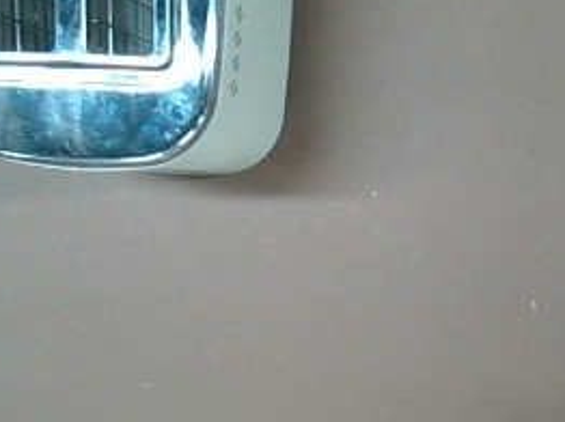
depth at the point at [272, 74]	553 millimetres
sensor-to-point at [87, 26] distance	474 millimetres
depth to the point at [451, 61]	589 millimetres
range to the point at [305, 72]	613 millimetres
